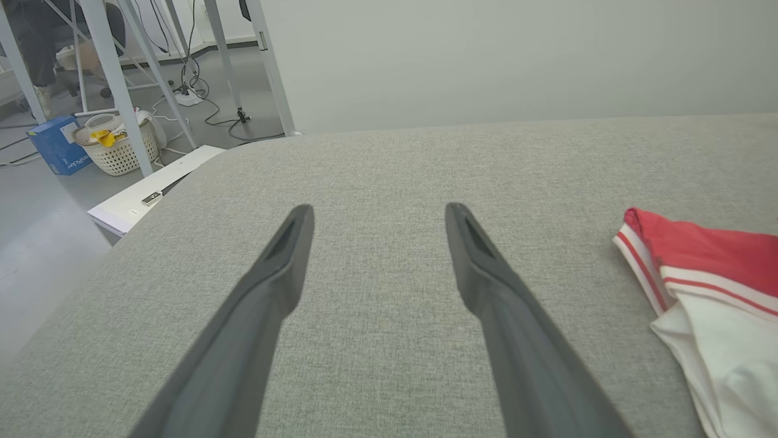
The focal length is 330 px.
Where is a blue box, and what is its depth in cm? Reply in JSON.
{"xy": [64, 154], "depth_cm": 124.8}
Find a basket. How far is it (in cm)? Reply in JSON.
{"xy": [114, 159], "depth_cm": 115.7}
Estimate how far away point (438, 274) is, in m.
0.216
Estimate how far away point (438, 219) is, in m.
0.257
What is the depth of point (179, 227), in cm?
31.0
